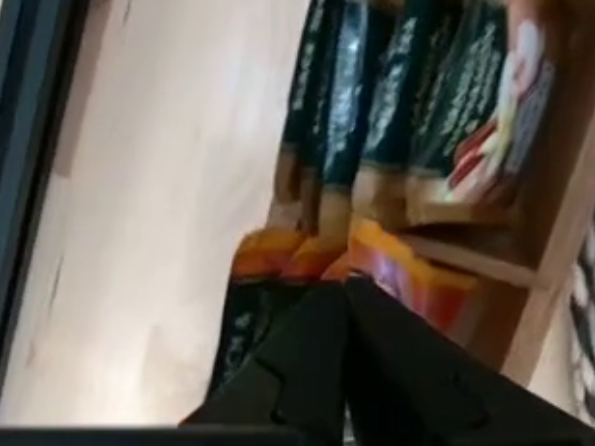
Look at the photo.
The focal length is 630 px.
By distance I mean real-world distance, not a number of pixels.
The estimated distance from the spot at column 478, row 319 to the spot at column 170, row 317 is 110 millimeters.
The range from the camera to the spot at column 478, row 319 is 171 millimeters.
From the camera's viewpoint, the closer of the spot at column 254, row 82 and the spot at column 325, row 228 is the spot at column 325, row 228.
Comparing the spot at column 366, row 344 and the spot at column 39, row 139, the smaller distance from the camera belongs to the spot at column 366, row 344.
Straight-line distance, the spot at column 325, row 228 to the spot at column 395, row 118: 29 millimeters.
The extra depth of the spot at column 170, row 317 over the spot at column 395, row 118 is 90 millimeters.
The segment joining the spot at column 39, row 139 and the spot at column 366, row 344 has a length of 169 millimeters.
